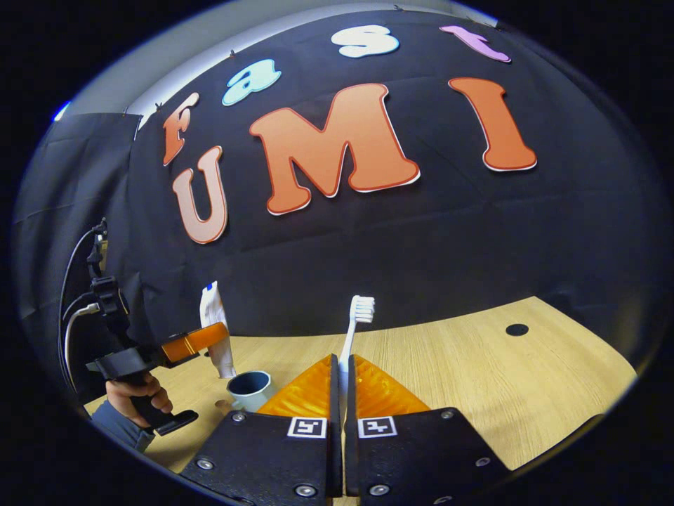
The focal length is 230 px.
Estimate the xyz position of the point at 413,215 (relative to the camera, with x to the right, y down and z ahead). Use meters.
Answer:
(0.161, -0.090, 0.445)

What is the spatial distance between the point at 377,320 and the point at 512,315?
33.9 cm

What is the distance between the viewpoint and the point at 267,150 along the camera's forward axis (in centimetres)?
48.8

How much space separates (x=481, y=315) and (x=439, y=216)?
0.283 meters

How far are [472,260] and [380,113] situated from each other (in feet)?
1.385

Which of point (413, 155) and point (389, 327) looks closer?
point (413, 155)

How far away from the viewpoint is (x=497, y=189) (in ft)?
1.225

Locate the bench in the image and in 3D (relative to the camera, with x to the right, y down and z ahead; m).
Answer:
[484, 379], at (0.224, 0.216, 0.232)

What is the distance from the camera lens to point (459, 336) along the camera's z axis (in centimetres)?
38.4

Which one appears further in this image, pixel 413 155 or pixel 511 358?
pixel 413 155

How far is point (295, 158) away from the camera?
0.474m

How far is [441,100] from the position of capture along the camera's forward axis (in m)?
0.348

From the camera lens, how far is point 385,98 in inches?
15.04

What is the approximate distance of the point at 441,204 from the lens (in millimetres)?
420

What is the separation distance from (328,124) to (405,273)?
0.422m

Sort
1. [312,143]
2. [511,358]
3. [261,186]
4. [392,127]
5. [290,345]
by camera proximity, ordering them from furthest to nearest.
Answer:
[290,345]
[261,186]
[312,143]
[392,127]
[511,358]

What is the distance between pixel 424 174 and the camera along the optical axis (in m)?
0.412

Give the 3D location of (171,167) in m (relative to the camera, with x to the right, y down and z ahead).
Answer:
(-0.614, -0.365, 0.608)
